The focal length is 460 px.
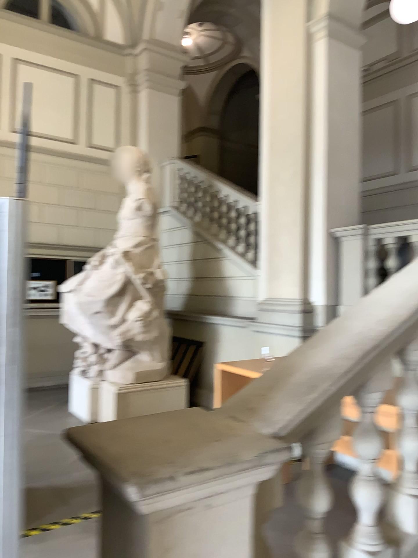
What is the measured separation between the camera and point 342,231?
4.82 metres

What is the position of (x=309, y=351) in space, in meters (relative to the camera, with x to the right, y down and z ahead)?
(0.35, 0.27, 1.60)

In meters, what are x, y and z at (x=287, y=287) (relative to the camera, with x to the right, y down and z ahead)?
(0.84, 0.16, 4.95)

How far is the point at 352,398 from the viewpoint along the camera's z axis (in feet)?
5.11

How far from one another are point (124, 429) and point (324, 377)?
24.1 inches

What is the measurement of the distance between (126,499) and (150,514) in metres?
0.09

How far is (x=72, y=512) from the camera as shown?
11.2 ft

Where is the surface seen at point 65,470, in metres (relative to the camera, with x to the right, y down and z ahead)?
(-1.22, 1.70, 3.98)

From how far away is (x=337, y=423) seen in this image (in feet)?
4.82

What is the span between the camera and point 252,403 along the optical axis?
1408 mm

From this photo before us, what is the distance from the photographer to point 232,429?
49.4 inches

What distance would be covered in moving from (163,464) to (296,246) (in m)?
4.15

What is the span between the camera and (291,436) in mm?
1359

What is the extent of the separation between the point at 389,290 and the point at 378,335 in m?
0.39

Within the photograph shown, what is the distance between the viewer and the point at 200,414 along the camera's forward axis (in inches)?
54.7

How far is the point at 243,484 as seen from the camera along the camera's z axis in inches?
44.4
